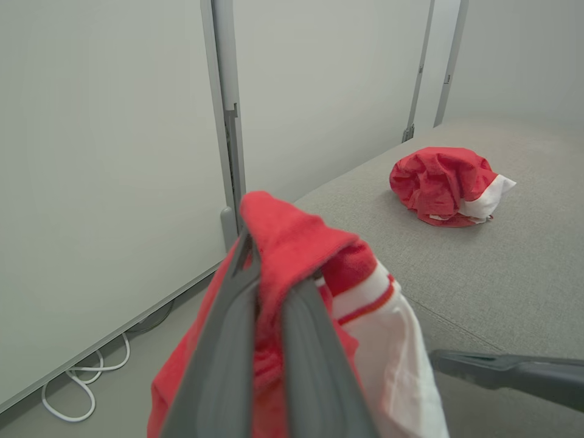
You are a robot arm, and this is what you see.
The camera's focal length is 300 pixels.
**How do the point at x=224, y=100 and the point at x=517, y=33 compare, which is closer to the camera? Tell me briefly.**
I'd say the point at x=224, y=100.

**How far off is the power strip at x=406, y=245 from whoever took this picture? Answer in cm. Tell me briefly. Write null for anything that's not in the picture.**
null

**Locate any clothing with one point. Write null for anything that's not in the picture.**
x=298, y=243

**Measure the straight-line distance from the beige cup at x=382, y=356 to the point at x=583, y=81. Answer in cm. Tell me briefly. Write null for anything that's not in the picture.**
null

**Estimate how far from the lens the point at x=180, y=229 is. Answer in cm. Tell me briefly.**
Estimated at 69.1 cm.

